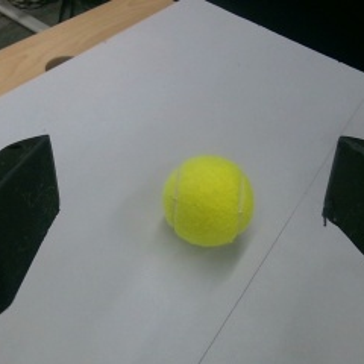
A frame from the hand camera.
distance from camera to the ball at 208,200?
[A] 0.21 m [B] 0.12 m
[A]

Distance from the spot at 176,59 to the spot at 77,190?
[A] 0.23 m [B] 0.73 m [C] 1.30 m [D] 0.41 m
[A]

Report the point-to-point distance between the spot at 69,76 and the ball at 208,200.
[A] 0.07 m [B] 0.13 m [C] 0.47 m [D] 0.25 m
[D]

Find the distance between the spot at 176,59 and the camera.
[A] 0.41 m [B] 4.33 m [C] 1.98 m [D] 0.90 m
[A]

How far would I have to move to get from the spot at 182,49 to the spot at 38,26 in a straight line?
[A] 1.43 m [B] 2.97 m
[A]

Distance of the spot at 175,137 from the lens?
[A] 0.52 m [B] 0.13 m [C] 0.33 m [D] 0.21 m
[C]

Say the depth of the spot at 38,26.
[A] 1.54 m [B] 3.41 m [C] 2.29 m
[A]

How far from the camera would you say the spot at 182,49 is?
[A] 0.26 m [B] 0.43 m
[B]

